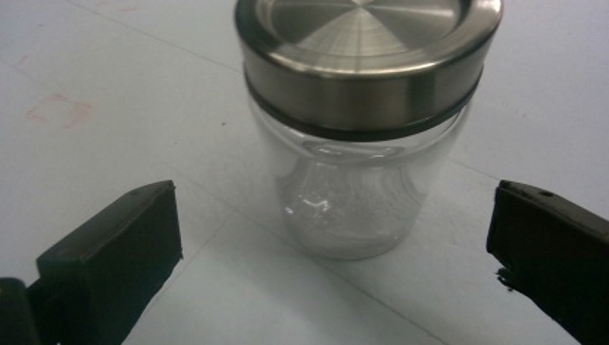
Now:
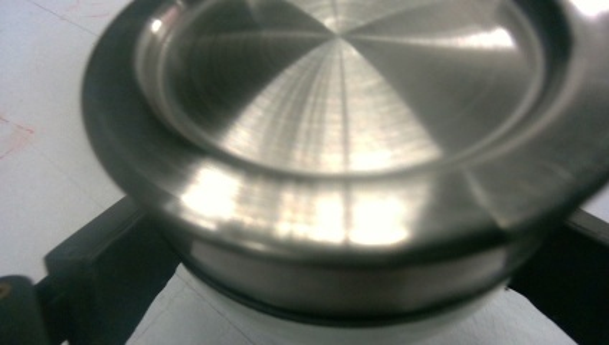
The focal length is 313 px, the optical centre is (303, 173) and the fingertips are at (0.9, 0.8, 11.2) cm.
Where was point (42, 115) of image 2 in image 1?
[95, 93]
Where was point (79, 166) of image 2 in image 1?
[137, 132]
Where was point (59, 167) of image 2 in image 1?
[119, 133]
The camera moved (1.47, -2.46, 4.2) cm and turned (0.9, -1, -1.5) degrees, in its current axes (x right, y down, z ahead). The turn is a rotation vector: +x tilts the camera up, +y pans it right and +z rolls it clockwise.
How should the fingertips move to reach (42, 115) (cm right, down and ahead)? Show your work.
Same point in image 1: (95, 93)
Lens distortion: small
With the camera's turn undone = (95, 93) rotated by (-0.9, 1, 1.5) degrees = (106, 94)
Disparity in x = 106 - 42 = 64 px
Pixels from centre = 106 - 303 = -197 px
Depth = (focal length · move right - pixels from centre · move ahead) / disparity = (313 · 1.47 - (-197) · 4.2) / 64 = (460.11 - (-827.4)) / 64 = 1287.51 / 64 = 20.1 cm
Right of the camera ≈ -16.9 cm
Down from the camera ≈ -3.8 cm
Offset = (right, down, depth) - fingertips = (-16.9, -3.8, 20.1) - (0.9, 0.8, 11.2) = (-17.8, -4.6, 8.9) cm
Is that point where the fingertips would close? no
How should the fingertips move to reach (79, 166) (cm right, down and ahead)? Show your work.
Same point in image 1: (137, 132)
Lens distortion: small
With the camera's turn undone = (137, 132) rotated by (-0.9, 1, 1.5) degrees = (145, 133)
Disparity in x = 145 - 79 = 66 px
Pixels from centre = 145 - 303 = -158 px
Depth = (focal length · move right - pixels from centre · move ahead) / disparity = (313 · 1.47 - (-158) · 4.2) / 66 = (460.11 - (-663.6)) / 66 = 1123.71 / 66 = 17.0 cm
Right of the camera = (x - centre x) · depth / focal length = (79 - 303) · 17.0 / 313 = -12.2 cm
Down from the camera = (y - centre y) · depth / focal length = (166 - 173) · 17.0 / 313 = -0.4 cm
Offset = (right, down, depth) - fingertips = (-12.2, -0.4, 17.0) - (0.9, 0.8, 11.2) = (-13.1, -1.2, 5.8) cm
Is that point where the fingertips would close? no
